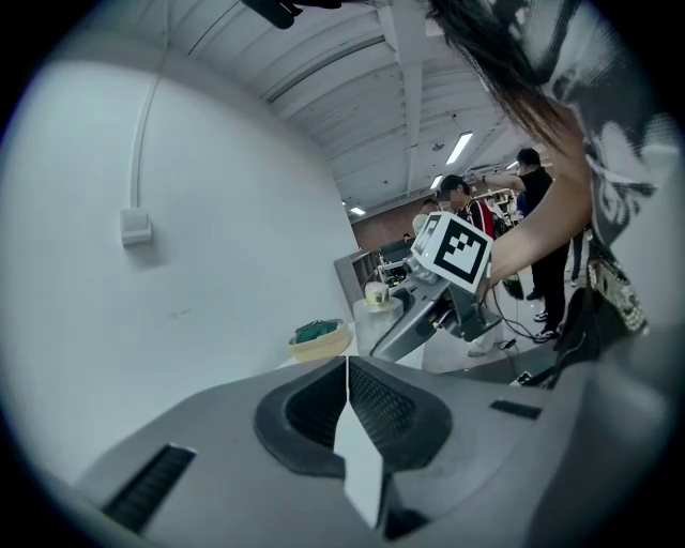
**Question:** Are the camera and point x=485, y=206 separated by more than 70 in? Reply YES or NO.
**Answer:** NO

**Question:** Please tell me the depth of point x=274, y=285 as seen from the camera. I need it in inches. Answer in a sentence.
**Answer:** Measured from the camera, point x=274, y=285 is 28.1 in away.

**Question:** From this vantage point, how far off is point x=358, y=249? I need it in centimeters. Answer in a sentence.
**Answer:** Seen from the camera, point x=358, y=249 lies at a depth of 207.9 cm.

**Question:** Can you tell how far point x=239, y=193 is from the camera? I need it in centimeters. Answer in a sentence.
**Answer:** The range from the camera to point x=239, y=193 is 63.3 cm.

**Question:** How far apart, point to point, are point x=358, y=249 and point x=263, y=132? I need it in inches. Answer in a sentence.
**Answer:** The distance of point x=358, y=249 from point x=263, y=132 is about 62.9 in.

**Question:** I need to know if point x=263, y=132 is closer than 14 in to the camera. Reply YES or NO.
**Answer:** NO

